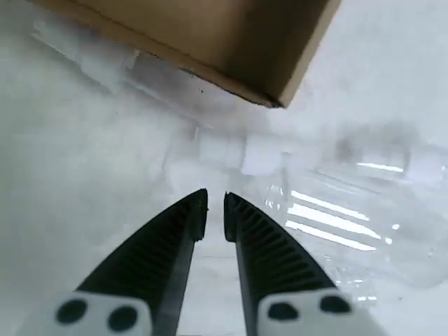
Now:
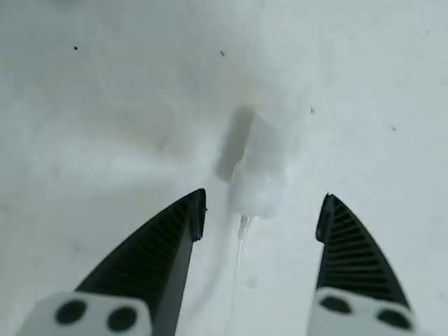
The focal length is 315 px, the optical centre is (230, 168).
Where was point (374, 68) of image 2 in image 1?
out of view
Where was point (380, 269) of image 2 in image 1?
on the gripper
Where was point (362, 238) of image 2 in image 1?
on the gripper
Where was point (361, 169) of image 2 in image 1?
out of view
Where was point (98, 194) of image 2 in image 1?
out of view
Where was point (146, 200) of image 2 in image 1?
out of view
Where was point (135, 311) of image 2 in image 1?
on the gripper
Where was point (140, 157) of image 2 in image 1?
out of view
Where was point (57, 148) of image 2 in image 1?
out of view
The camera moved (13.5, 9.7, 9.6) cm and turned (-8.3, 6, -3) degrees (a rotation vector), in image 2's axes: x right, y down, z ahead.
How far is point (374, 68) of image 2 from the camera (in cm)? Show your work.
In image 1: out of view, so can't triangulate
Estimated depth ≈ 14.1 cm
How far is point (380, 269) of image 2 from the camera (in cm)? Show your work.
In image 1: it moves with the camera, so can't triangulate
Estimated depth ≈ 8.8 cm
